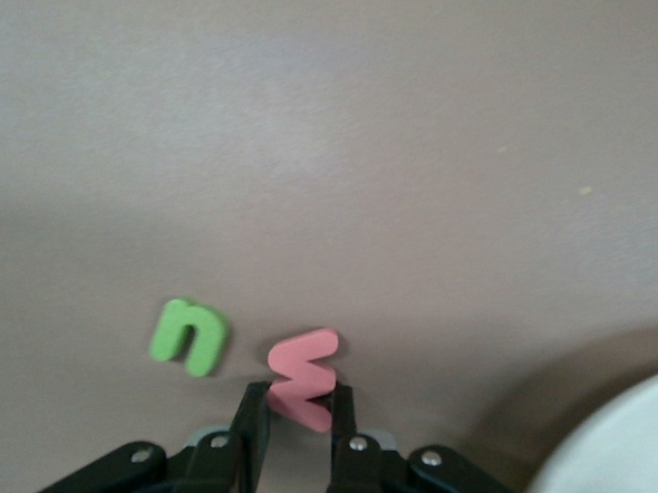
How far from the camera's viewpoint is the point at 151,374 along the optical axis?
0.536 ft

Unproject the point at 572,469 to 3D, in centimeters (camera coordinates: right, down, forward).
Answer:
(7.9, 7.2, 13.7)

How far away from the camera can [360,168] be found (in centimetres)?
16.0

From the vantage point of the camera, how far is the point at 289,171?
16.1 centimetres

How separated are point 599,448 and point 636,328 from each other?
0.150ft

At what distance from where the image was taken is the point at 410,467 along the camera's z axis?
0.351 ft

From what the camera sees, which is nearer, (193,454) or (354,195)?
(193,454)

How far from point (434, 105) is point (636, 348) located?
0.379 feet

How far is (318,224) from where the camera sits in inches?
6.33

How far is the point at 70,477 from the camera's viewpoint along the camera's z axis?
0.338 feet

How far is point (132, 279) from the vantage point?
0.164 meters

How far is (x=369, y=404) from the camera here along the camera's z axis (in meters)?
0.160

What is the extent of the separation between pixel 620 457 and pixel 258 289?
140 mm

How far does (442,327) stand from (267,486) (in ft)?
0.295

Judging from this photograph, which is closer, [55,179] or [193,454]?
[193,454]

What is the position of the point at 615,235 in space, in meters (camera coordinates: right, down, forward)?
(0.104, -0.004, 0.156)

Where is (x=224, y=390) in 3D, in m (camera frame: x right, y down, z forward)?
(-0.040, 0.055, 0.162)

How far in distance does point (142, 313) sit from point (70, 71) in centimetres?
9.6

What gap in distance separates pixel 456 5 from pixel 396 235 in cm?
8.7

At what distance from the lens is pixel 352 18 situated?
160 millimetres

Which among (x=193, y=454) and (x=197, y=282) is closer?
(x=193, y=454)
